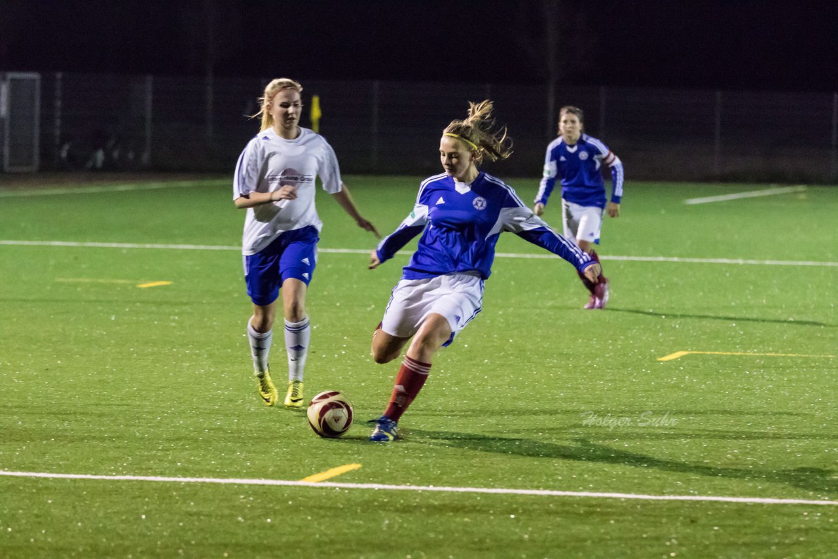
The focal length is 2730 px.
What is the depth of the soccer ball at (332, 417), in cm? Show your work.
Edges: (306, 414), (353, 414)
Physical span ≈ 24.6 cm
Span in the image = 353 − 306 = 47 px
Depth = focal length × physical span ÷ span in the image = 2730 × 24.6 ÷ 47 = 1428.9 cm
